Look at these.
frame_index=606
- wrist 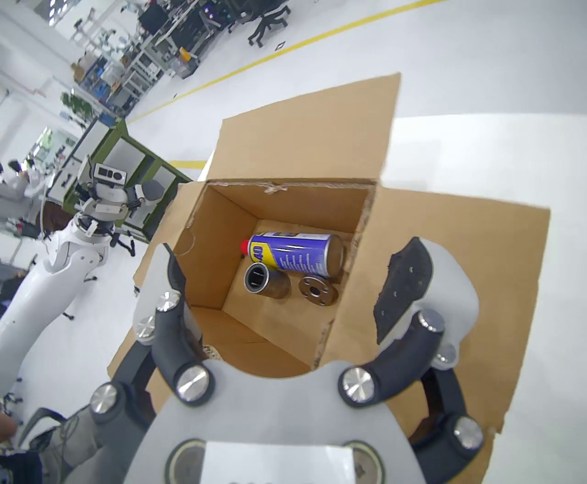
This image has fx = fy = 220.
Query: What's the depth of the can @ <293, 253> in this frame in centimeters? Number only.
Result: 34.3
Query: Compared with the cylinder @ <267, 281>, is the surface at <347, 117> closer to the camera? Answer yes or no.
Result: Yes
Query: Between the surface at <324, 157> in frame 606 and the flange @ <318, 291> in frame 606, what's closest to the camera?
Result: surface at <324, 157> in frame 606
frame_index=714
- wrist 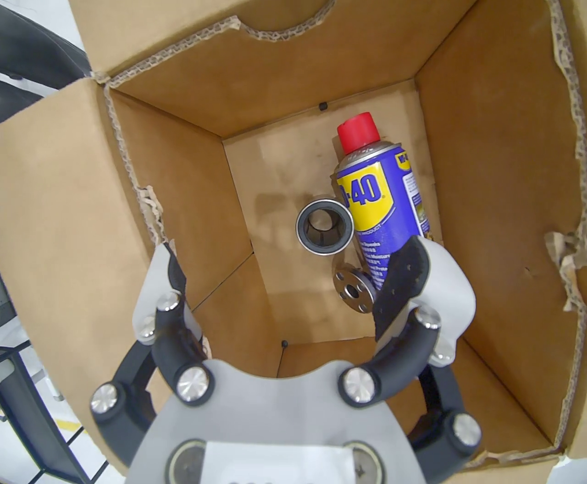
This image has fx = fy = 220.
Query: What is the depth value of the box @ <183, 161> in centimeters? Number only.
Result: 17.2
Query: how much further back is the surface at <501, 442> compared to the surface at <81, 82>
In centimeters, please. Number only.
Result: 2.7
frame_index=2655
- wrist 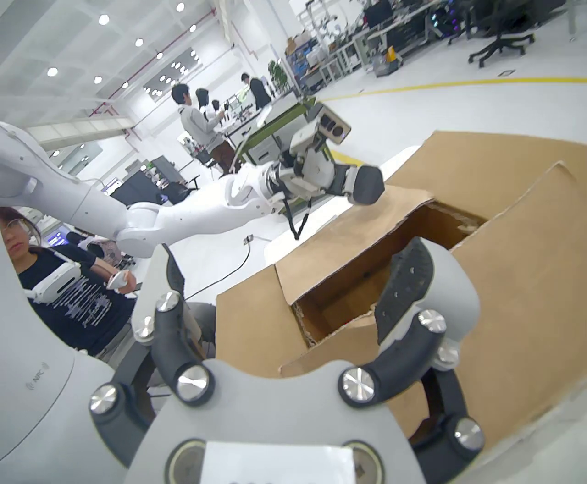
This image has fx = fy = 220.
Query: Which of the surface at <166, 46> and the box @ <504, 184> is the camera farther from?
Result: surface at <166, 46>
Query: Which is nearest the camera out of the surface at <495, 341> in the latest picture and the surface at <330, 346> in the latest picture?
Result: surface at <495, 341> in the latest picture
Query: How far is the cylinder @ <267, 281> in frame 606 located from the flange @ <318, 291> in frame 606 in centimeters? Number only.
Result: 8.2
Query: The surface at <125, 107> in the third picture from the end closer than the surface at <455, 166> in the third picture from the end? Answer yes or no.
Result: No
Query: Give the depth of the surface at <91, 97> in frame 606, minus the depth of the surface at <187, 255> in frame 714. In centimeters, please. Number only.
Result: 386.6
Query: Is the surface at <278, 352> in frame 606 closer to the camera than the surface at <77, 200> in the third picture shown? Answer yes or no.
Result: Yes
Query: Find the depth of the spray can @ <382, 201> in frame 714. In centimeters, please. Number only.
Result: 18.4
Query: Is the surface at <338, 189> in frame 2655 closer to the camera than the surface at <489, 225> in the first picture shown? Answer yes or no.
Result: No
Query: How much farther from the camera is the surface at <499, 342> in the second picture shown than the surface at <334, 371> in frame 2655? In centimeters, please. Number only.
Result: 11.1
